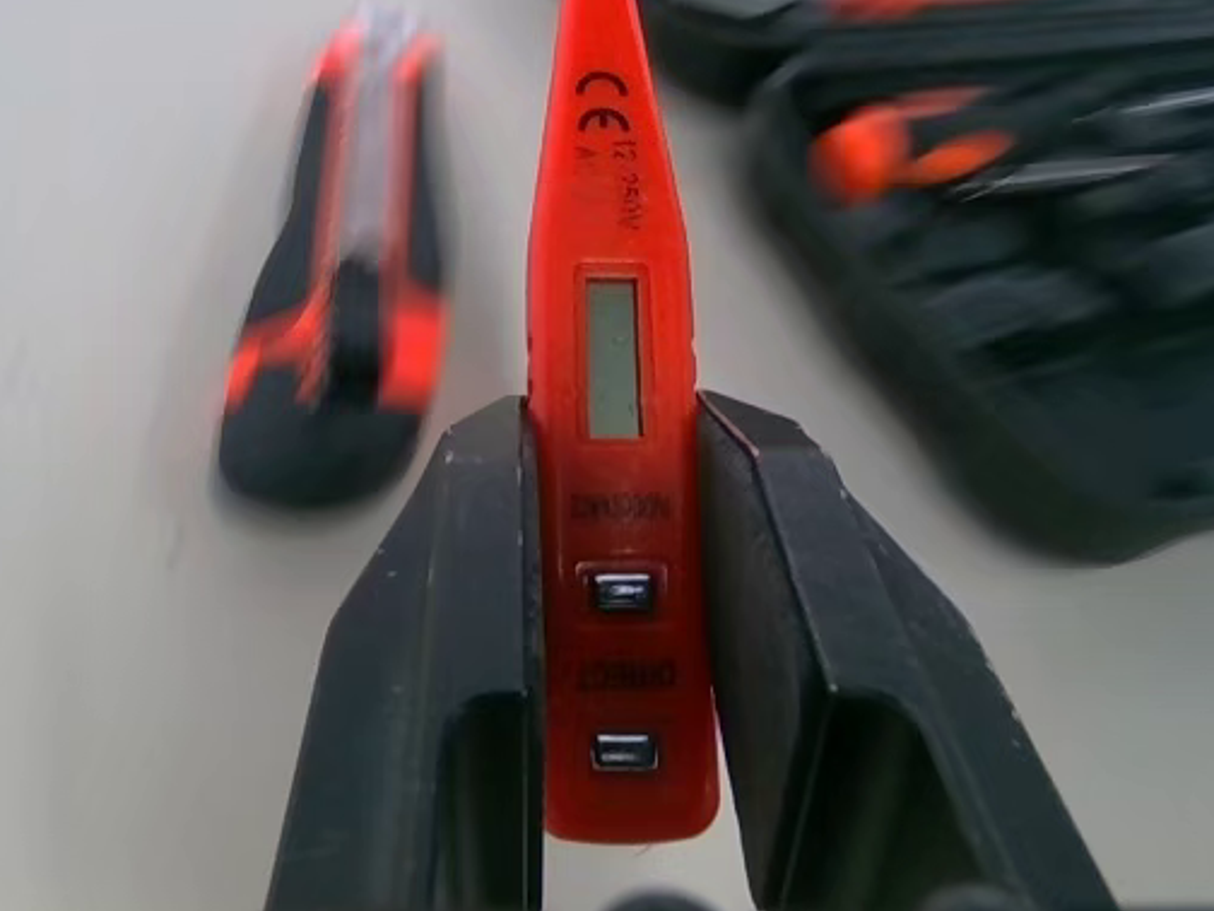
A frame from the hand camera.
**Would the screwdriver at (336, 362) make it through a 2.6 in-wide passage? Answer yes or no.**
yes

